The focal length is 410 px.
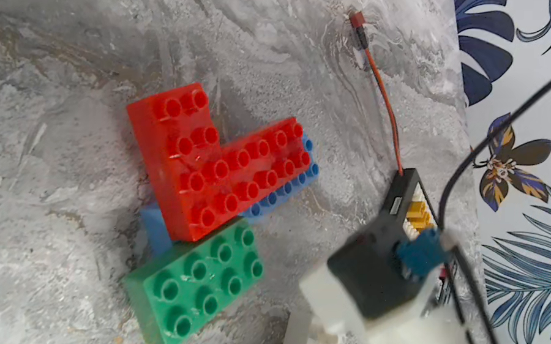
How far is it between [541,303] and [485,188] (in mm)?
175

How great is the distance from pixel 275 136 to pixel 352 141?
0.157 m

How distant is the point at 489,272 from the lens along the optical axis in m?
0.673

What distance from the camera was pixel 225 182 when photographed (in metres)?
0.198

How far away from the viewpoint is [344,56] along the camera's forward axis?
0.366m

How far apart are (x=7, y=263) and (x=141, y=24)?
0.415 ft

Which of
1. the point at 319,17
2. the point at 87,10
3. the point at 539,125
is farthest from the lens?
the point at 539,125

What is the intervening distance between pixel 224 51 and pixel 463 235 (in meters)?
0.435

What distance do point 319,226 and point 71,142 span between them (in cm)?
19.2

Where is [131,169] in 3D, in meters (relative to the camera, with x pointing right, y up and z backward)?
(-0.072, 0.001, -0.202)

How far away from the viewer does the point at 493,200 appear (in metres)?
0.663

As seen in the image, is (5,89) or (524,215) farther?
(524,215)

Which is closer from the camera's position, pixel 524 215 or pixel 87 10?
pixel 87 10

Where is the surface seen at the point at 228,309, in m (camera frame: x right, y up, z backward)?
(-0.029, -0.077, -0.243)

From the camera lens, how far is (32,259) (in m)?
0.164

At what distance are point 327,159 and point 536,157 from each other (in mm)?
443

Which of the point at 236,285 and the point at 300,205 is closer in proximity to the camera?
the point at 236,285

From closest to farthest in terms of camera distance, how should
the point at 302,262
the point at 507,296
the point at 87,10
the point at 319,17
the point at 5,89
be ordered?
the point at 5,89 < the point at 87,10 < the point at 302,262 < the point at 319,17 < the point at 507,296

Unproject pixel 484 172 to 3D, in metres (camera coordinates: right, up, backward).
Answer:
(0.325, -0.002, -0.668)

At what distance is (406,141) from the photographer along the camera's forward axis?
44.8 centimetres

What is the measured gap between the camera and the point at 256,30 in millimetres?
282

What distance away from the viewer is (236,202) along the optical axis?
197 millimetres

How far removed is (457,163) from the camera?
56.0 cm
